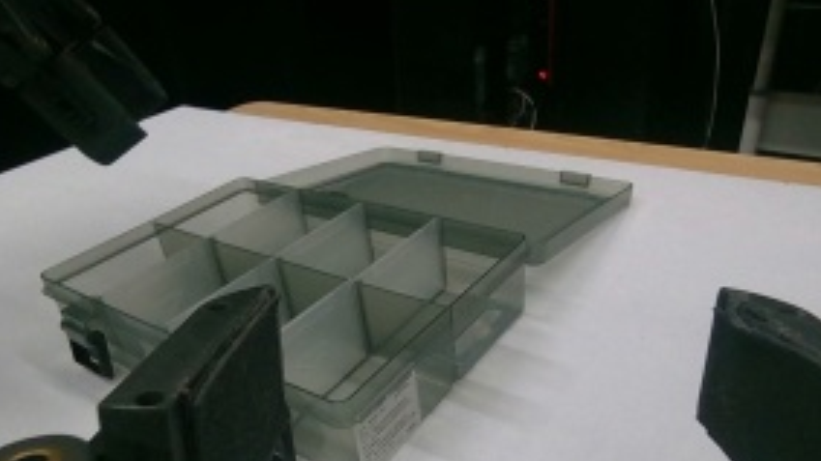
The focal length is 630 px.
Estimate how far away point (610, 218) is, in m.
0.38
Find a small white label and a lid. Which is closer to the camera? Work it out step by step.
Small white label: pixel (395, 418), depth: about 22.8 cm
Lid: pixel (541, 204), depth: about 40.1 cm
Compare the depths: 22.8 < 40.1
Closer: small white label
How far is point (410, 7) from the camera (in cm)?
159.1
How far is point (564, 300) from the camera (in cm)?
31.5
